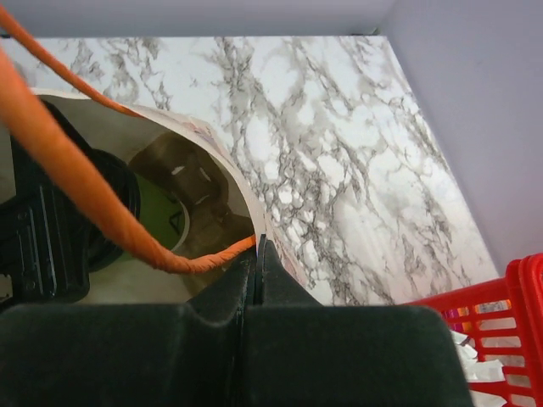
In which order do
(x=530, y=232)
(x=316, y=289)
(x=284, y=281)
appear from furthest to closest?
(x=530, y=232), (x=316, y=289), (x=284, y=281)

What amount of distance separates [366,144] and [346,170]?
72 mm

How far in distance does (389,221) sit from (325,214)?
0.378 ft

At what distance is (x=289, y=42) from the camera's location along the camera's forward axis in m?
0.597

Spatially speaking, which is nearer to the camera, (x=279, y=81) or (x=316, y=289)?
(x=316, y=289)

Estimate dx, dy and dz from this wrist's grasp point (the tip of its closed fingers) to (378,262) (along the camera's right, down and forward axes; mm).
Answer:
(167, 68, 360)

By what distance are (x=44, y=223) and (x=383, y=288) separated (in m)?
0.461

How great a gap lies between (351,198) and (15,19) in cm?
53.8

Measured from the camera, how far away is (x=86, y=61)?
1.506ft

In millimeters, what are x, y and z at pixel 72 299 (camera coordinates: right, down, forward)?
(-80, 38, 131)

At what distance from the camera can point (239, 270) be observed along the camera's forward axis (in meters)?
0.106

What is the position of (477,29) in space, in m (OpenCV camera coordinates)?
(0.334, -0.289, 0.540)

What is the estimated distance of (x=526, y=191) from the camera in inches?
20.67

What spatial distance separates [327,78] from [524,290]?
0.457 metres

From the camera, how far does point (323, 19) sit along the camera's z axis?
2.086 ft

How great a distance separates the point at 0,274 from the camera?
13.0cm

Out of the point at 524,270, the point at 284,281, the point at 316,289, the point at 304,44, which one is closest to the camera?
the point at 284,281

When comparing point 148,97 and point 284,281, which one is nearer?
point 284,281

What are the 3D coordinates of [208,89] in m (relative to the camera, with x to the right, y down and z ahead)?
(-0.100, -0.177, 0.509)

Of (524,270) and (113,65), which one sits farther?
(113,65)

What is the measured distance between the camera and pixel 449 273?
1.793 feet

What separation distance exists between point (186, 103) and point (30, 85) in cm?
19.6

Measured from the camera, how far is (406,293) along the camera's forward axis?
508 millimetres

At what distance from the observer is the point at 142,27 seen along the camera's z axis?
511 millimetres

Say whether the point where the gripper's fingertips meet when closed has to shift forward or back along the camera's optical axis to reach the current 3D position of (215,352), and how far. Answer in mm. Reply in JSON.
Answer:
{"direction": "back", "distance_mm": 102}

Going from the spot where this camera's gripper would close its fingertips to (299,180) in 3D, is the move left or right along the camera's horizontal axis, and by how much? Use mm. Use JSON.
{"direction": "right", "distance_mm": 46}

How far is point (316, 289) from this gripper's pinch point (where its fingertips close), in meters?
0.334
